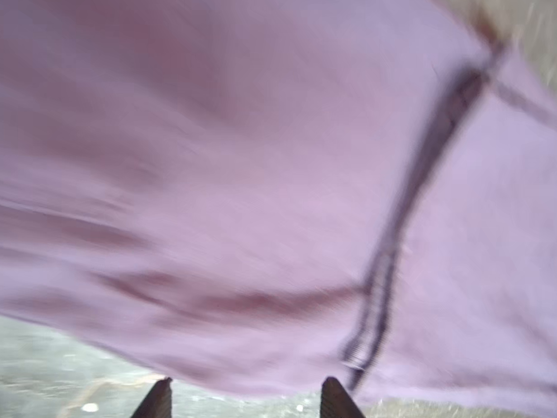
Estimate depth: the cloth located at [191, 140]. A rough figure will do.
16 centimeters, roughly.
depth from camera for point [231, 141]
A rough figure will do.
Point [231, 141] sits about 16 centimeters away.
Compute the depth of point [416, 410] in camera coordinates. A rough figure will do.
The depth is 30 centimeters.
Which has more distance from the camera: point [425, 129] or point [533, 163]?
Point [533, 163] lies farther out.
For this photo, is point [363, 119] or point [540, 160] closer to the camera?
Point [363, 119], by the look of it.
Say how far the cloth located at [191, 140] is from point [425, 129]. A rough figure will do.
Estimated: 15 centimeters.
